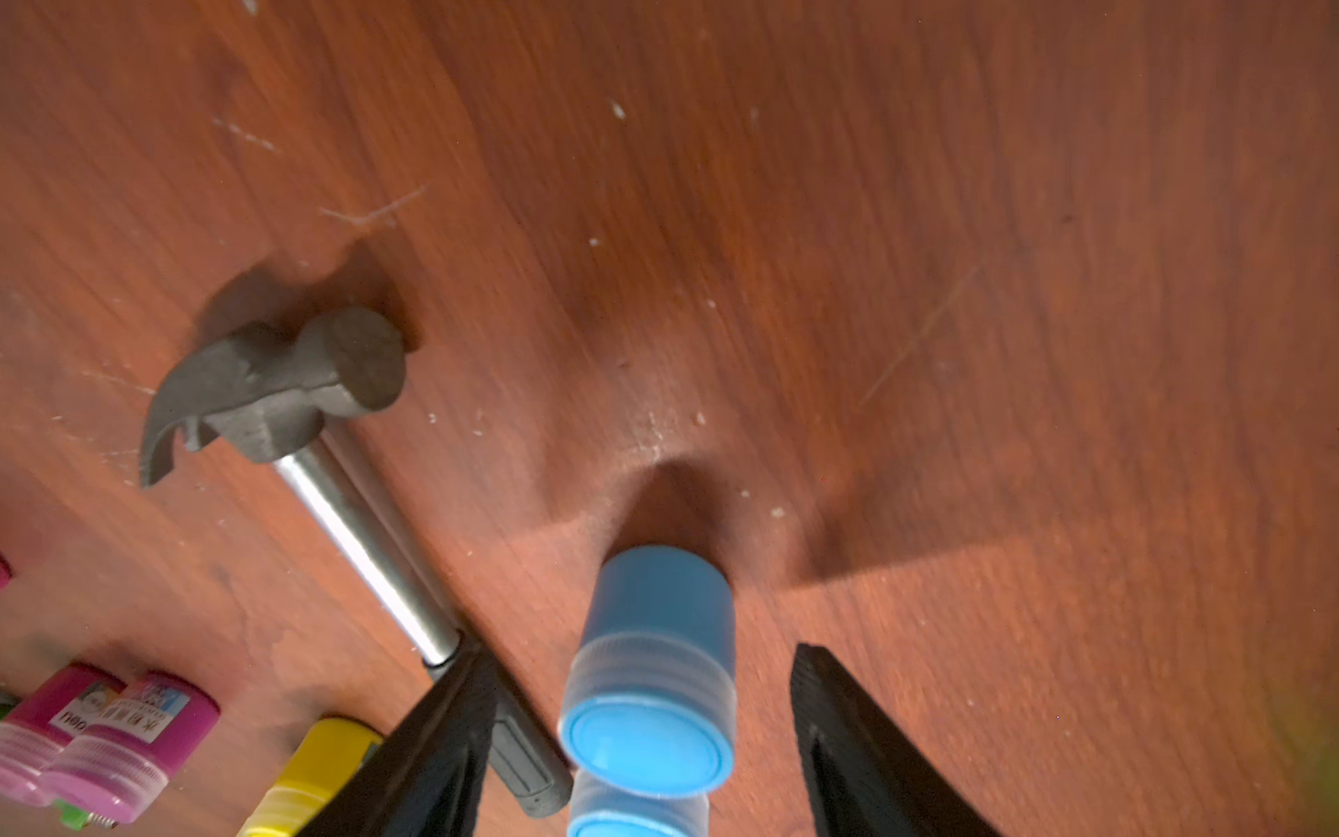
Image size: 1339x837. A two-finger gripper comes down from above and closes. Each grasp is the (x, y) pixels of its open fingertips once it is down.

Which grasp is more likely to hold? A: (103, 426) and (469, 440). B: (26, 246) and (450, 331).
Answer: A

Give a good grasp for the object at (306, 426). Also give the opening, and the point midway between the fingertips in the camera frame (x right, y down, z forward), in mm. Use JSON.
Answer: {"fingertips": [[100, 407], [490, 533]], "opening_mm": 88, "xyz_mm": [-76, 12, 102]}

